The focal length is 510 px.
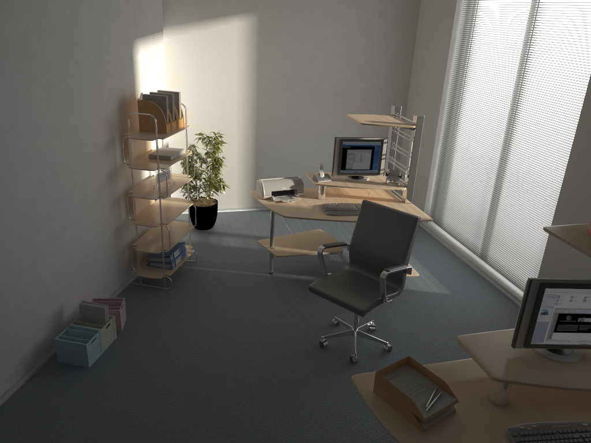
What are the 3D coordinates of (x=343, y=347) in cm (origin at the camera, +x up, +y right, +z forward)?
(-97, 37, 394)

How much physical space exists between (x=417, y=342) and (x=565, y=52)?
2681 millimetres

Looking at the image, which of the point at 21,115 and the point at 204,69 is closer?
the point at 21,115

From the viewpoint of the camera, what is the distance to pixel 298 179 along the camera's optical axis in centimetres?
492

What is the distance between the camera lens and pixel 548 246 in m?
4.28

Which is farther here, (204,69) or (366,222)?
(204,69)

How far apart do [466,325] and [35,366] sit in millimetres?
3322

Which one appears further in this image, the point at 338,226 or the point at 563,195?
the point at 338,226

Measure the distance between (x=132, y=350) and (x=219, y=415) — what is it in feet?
3.10

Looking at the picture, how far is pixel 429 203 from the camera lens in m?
6.23

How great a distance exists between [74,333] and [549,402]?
3053 millimetres

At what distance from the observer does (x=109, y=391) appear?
3.37 metres

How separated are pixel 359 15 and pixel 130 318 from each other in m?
4.21

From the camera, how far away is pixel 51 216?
11.5 ft

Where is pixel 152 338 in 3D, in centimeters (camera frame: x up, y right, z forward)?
(-90, -110, 393)

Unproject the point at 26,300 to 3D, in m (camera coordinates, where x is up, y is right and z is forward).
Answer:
(-0.52, -1.77, 3.37)

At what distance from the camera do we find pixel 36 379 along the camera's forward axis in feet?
11.3

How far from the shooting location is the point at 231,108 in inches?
235

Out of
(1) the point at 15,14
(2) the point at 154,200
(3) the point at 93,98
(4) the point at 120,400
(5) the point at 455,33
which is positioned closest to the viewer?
(1) the point at 15,14

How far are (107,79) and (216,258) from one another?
2047 mm

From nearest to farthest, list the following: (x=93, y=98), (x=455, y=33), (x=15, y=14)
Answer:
(x=15, y=14), (x=93, y=98), (x=455, y=33)

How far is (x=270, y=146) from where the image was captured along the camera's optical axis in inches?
247

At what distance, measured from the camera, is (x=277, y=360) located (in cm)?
375
